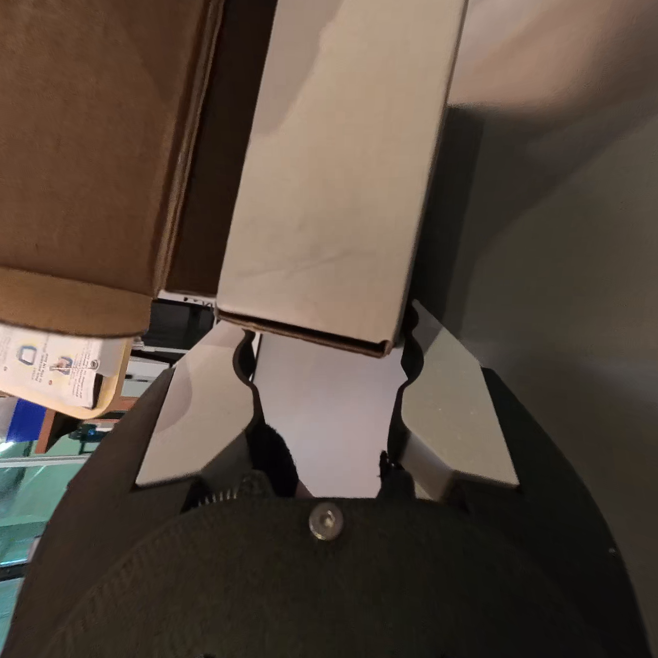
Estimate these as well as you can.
Prompt: Point (189, 212) is how far from the camera, in cm? No need to be exact. Spell it out.
Response: Nine centimetres.

Prompt: How far is point (73, 448) beyond point (214, 384) as seen from the camera, in cm? No need to be exact. Spell it out.
Response: Three hundred thirty-two centimetres.

Prompt: Would point (556, 199) be more than 22 centimetres from the camera in this shot?
Response: No.

Prompt: Point (73, 448) is how far from point (370, 285), in cm? No need to be exact. Spell it out.
Response: Four hundred eighty-three centimetres.

Prompt: Of point (523, 466) and point (162, 302), which is a longer way from the camera?
Response: Point (162, 302).

Prompt: Please estimate how far point (523, 466) lies from point (214, 384). In cm, please. No need to be exact. Spell it out.
Response: Eight centimetres.

Prompt: Need depth of point (370, 285) from the camera. In cm, please. No need to be exact. Spell it out.
Response: Eight centimetres.

